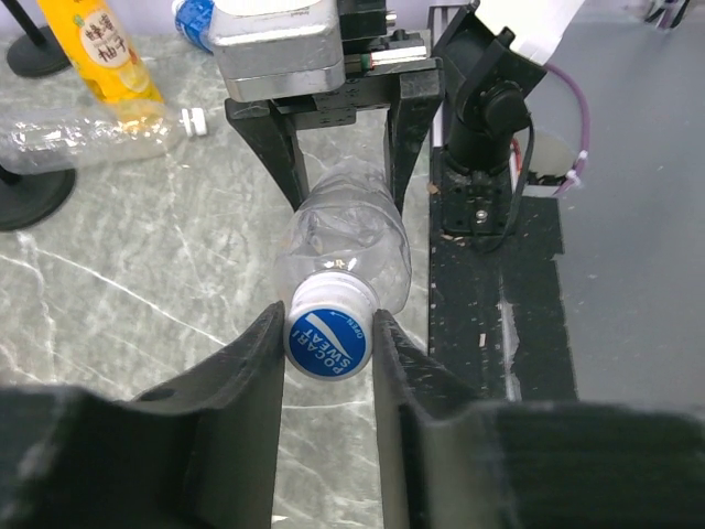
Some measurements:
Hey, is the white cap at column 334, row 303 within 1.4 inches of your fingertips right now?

yes

